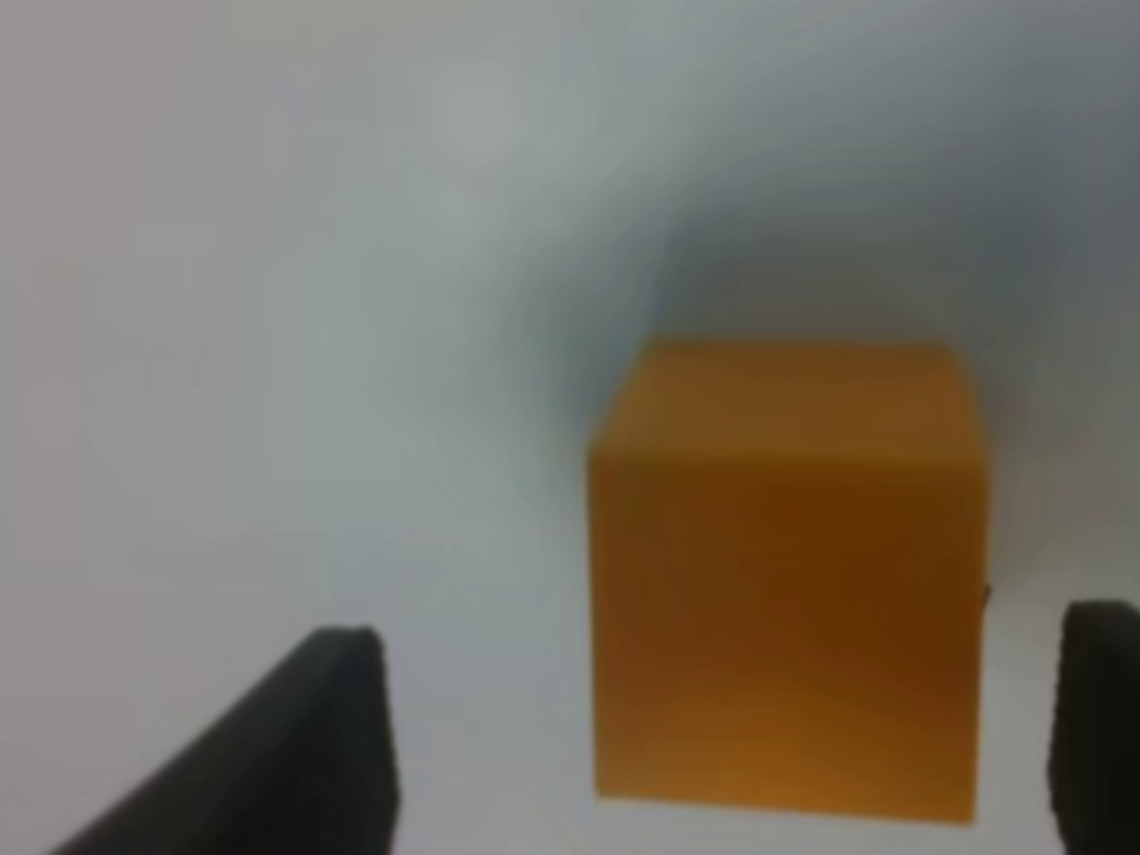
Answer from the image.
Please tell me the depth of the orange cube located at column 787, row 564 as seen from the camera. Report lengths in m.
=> roughly 0.118 metres
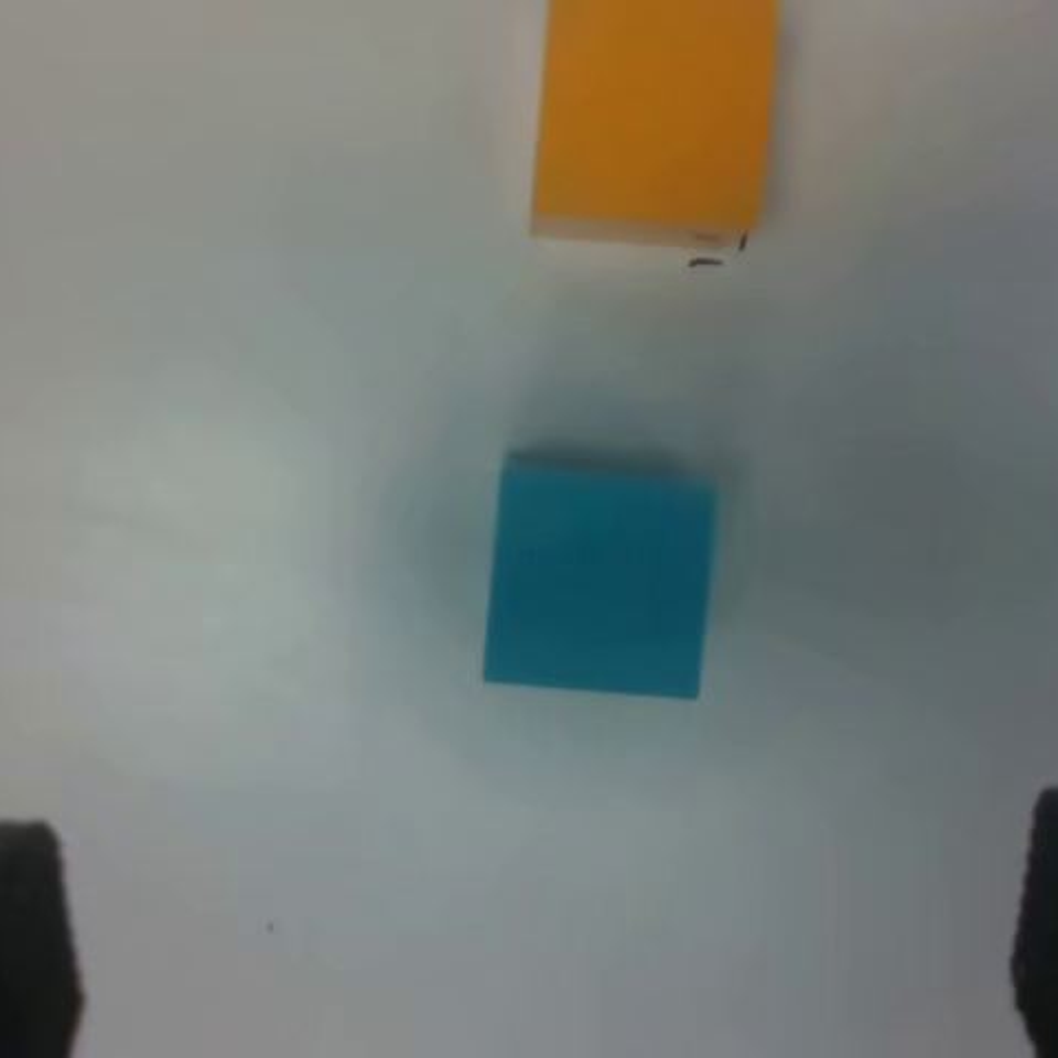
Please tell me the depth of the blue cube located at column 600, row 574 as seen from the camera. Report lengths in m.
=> roughly 0.240 metres
